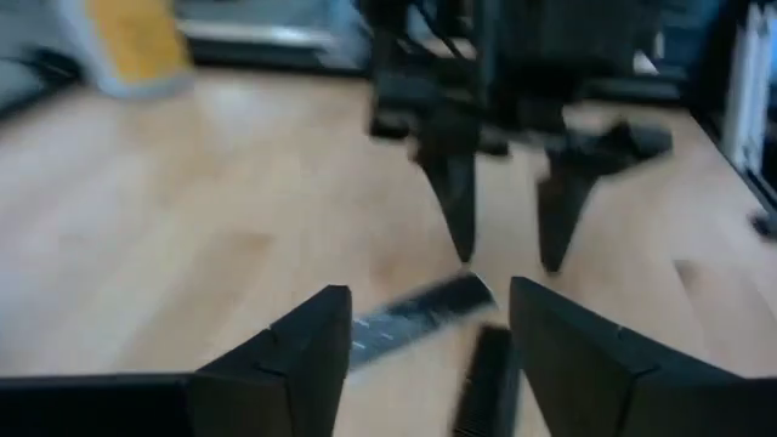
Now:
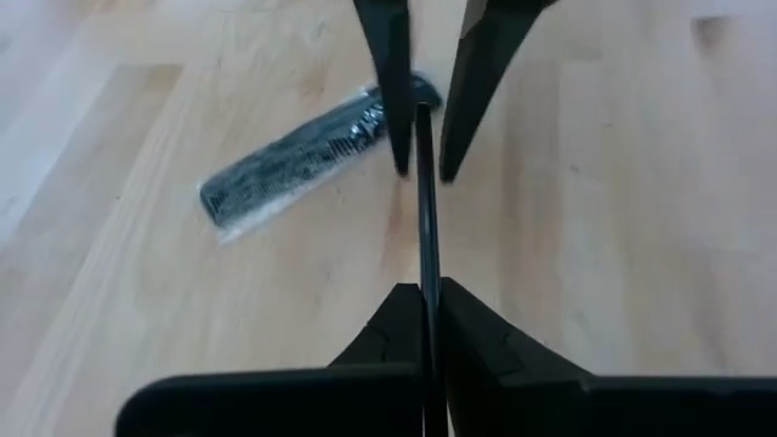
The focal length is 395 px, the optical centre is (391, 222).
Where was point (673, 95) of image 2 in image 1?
[669, 322]
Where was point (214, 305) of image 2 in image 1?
out of view
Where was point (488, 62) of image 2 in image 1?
moved
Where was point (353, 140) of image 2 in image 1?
[421, 326]
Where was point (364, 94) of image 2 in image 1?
[428, 287]
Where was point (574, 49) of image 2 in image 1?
[589, 273]
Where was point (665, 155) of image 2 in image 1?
hidden
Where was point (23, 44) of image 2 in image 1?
[139, 198]
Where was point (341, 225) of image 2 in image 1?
[413, 403]
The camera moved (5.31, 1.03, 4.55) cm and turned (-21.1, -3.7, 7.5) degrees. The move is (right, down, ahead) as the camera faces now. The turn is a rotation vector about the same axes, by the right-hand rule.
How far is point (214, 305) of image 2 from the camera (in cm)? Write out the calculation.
Match in image 1: out of view, so can't triangulate
Depth ≈ 16.1 cm
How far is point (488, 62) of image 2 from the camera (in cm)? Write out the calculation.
Match in image 1: it moved, so can't triangulate
Depth ≈ 11.5 cm
